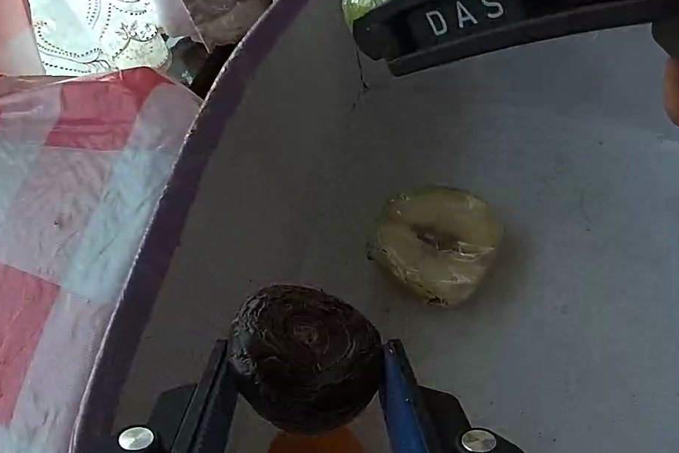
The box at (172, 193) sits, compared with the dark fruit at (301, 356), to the left in the photo.
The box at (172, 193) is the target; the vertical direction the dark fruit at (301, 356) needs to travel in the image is up.
